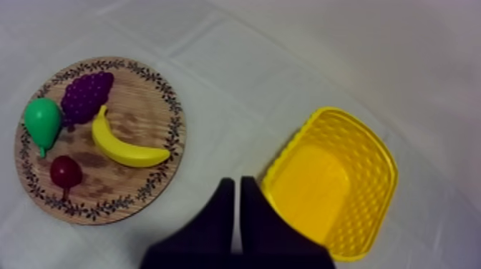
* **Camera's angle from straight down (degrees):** 29 degrees
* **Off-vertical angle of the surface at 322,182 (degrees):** 89 degrees
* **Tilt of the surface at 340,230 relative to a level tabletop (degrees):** 72 degrees
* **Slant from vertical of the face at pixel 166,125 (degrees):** 82 degrees
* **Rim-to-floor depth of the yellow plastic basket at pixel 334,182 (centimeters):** 10 cm
